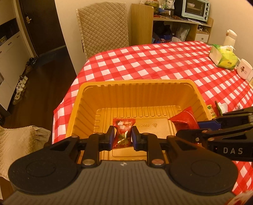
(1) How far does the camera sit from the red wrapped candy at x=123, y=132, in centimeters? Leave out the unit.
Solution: 14.0
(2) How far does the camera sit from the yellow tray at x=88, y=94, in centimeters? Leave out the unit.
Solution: 25.9
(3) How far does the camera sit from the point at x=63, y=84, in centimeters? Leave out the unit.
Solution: 147.8
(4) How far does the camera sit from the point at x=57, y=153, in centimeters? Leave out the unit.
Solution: 6.1
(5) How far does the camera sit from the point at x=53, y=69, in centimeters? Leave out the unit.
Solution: 177.0
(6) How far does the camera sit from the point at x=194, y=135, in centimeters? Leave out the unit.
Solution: 12.3
